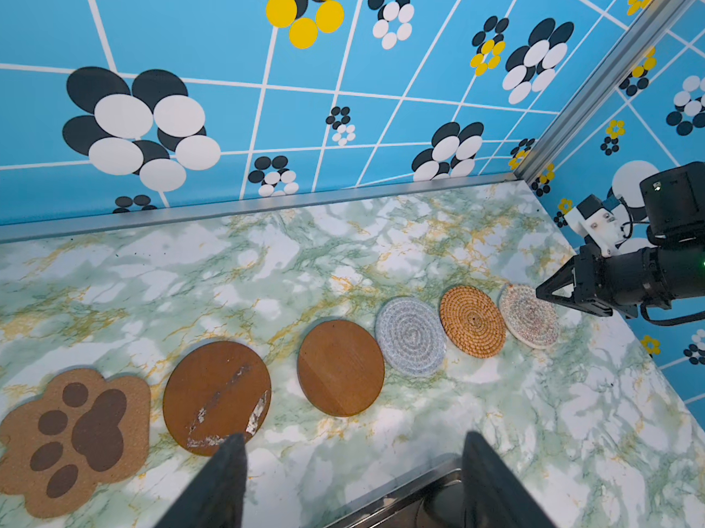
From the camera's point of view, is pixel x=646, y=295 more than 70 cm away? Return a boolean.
False
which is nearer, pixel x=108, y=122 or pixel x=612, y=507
Pixel x=108, y=122
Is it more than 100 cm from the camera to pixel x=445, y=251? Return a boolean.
False
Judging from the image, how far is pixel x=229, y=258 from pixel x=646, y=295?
~49.8 cm
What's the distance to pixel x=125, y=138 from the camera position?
~42.3 cm
